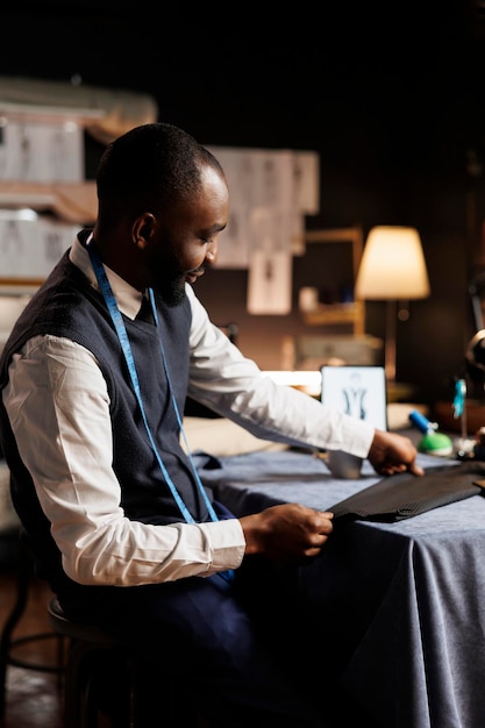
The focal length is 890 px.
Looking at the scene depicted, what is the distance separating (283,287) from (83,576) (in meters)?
4.80

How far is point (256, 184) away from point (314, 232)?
53cm

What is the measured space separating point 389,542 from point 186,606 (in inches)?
13.0

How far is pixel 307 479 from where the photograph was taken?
6.12ft

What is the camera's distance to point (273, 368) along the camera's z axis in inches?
238

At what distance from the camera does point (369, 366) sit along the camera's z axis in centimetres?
202

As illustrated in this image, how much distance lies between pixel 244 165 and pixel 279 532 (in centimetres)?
474

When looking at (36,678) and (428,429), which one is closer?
(428,429)

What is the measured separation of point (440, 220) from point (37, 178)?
2.68 m

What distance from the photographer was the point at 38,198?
5176mm

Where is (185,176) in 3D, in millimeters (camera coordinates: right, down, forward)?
(-91, -301, 1436)

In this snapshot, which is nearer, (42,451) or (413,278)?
(42,451)

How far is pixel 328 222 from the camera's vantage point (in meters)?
6.18

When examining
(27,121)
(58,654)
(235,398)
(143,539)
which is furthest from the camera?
(27,121)

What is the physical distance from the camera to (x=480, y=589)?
140cm

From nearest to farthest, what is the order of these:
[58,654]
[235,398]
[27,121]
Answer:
[235,398]
[58,654]
[27,121]

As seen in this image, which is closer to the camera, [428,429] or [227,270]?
[428,429]

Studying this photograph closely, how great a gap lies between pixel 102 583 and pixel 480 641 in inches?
23.1

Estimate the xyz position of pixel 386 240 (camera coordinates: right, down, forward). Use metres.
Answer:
(0.89, -0.77, 5.54)

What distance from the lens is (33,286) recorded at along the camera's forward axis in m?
5.05

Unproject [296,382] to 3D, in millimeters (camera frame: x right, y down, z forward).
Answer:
(164, 55, 2750)

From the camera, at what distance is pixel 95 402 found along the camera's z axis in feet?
4.41

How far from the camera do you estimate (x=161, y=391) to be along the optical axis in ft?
5.24
